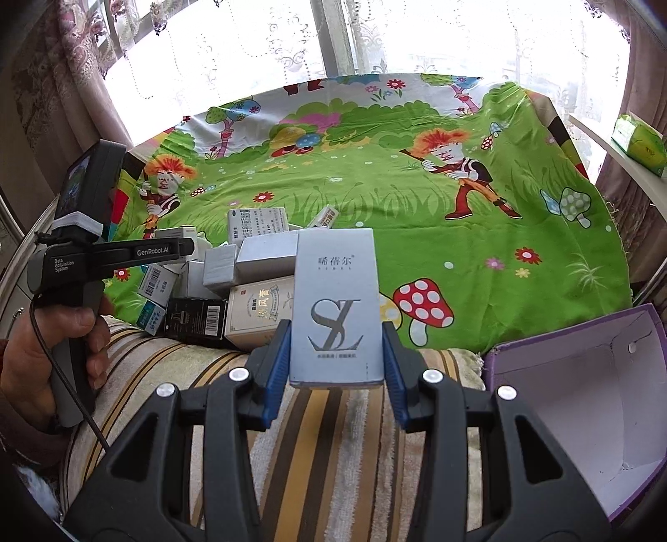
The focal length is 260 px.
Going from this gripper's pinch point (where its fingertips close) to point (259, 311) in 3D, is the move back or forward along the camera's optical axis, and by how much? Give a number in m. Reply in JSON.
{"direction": "forward", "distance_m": 0.071}

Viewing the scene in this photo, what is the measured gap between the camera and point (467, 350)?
0.193 m

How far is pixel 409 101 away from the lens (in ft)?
1.615

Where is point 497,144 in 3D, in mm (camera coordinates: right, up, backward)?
(267, 191, -337)

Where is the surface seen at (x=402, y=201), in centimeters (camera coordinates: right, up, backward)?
(9.0, 8.1, -34.4)

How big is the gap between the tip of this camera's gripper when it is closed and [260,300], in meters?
0.101

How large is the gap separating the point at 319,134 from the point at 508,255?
1.507 feet

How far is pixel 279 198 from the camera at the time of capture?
0.407 metres

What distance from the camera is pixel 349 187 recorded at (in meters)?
0.385

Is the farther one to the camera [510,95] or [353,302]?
[510,95]

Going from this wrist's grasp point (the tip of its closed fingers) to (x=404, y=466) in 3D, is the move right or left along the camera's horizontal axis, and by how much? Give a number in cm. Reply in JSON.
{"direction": "right", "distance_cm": 3.2}

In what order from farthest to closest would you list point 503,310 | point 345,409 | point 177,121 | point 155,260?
point 177,121
point 503,310
point 155,260
point 345,409

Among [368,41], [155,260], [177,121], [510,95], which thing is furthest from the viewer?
[177,121]

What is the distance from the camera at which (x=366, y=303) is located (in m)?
0.119

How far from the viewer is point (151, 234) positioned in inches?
15.39

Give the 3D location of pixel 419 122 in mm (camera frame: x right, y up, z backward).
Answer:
(173, 290, -469)

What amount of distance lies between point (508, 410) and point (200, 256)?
12.73 inches

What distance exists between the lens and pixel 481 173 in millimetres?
364

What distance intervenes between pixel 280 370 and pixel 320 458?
0.060m

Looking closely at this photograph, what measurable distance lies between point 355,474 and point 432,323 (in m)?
0.157

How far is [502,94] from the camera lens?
359 millimetres

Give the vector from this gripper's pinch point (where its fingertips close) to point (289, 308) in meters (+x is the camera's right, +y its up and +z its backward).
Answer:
(-0.039, -0.002, -0.068)

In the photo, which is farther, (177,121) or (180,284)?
(177,121)

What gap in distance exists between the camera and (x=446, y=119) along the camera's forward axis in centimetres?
44.9

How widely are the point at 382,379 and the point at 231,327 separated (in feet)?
0.469

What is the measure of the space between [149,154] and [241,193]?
0.280m

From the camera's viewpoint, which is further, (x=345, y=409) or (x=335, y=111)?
(x=335, y=111)
